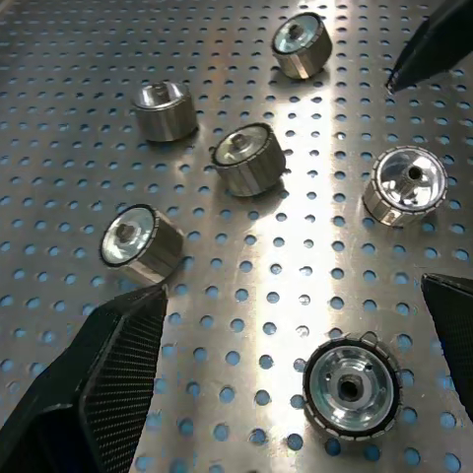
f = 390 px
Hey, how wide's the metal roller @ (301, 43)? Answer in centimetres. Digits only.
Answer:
3.5
